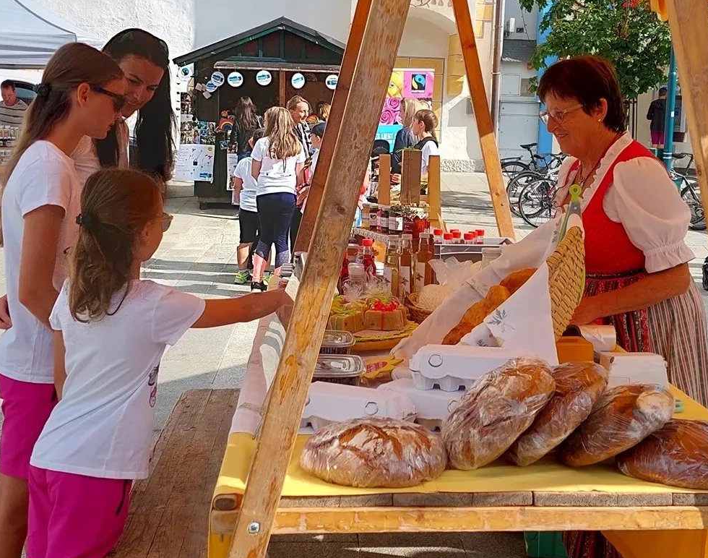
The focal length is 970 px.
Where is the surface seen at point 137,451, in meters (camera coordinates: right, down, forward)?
(-0.51, 0.40, 2.26)

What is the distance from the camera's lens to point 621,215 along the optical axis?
2819mm

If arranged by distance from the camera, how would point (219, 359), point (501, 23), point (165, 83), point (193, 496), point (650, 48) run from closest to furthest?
1. point (193, 496)
2. point (165, 83)
3. point (219, 359)
4. point (650, 48)
5. point (501, 23)

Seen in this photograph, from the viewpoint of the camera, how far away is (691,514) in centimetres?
178

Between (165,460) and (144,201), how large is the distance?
105 centimetres

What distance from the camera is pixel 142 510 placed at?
2.55 metres

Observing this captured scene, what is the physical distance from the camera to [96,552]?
2285 millimetres

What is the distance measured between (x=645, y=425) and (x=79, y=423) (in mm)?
1229

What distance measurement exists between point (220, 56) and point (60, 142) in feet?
44.2

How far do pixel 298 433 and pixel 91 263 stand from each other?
609 millimetres

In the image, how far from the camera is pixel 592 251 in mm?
2915

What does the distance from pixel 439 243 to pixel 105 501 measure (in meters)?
1.78

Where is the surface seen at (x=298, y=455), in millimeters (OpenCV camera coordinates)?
(-110, 347, 1927)

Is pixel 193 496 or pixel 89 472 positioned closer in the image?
pixel 89 472

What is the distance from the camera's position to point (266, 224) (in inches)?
345

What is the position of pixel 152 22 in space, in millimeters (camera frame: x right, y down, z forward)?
(-4400, -5596, 20712)

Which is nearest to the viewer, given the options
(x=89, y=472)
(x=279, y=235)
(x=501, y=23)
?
(x=89, y=472)

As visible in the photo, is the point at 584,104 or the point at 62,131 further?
the point at 584,104

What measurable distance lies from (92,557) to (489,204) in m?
14.5

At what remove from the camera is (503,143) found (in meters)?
24.7

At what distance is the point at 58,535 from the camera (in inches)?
88.3

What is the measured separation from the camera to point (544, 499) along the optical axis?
69.5 inches

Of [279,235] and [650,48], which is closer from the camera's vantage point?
[279,235]
